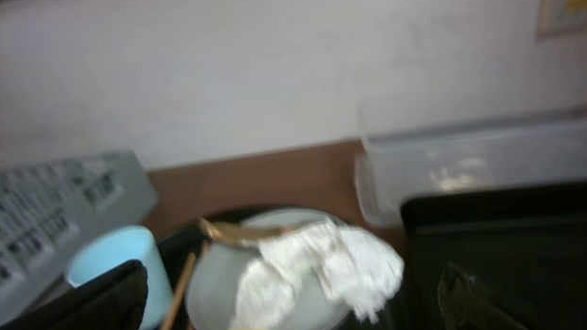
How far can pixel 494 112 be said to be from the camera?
567 millimetres

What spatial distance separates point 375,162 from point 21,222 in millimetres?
454

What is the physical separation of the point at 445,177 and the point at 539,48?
32.2 cm

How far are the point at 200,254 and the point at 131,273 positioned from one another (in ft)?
1.054

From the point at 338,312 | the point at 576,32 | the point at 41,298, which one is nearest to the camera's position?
the point at 338,312

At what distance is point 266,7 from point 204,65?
0.156 metres

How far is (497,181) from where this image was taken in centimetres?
39.1

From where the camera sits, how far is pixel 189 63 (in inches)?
22.86

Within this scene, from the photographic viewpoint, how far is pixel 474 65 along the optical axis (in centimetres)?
53.6

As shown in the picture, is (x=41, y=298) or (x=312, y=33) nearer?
(x=41, y=298)

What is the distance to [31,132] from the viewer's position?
68.5 centimetres

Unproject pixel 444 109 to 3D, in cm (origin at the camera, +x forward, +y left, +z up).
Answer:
(57.5, -28.3, 10.3)

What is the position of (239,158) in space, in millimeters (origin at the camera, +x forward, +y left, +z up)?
(642, 112, 14)

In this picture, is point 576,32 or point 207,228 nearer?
point 207,228

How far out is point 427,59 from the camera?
53.9 centimetres

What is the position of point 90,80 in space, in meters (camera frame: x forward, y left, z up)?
(0.616, 0.411, 0.171)

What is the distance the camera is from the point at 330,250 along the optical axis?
0.976 ft

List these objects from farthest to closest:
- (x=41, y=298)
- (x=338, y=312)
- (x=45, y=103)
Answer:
(x=45, y=103) → (x=41, y=298) → (x=338, y=312)

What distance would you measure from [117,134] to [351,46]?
52.3 centimetres

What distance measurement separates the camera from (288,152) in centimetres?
61.6

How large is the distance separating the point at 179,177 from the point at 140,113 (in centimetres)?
16.0

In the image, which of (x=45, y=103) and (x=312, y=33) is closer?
(x=312, y=33)

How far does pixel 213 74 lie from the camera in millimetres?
587
